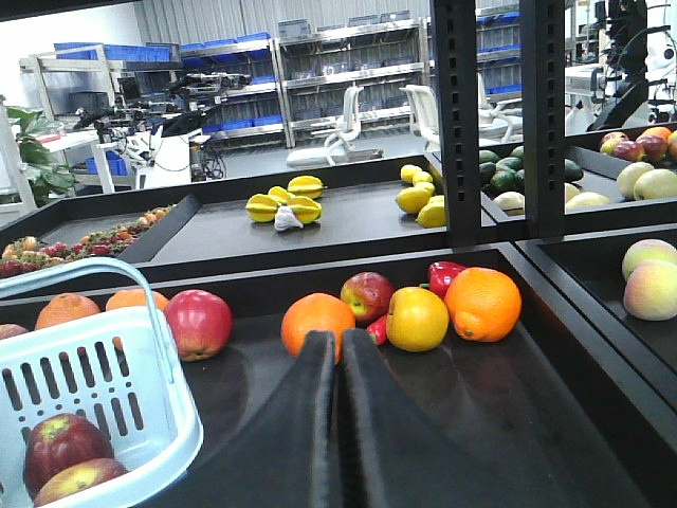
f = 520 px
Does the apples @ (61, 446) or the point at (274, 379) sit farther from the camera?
point at (274, 379)
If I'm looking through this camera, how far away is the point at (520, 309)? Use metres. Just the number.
0.698
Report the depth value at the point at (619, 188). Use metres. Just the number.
1.130
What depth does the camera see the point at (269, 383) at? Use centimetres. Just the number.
65.9
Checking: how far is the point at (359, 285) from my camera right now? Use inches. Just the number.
29.4
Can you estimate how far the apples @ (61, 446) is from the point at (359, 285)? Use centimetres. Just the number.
40.6
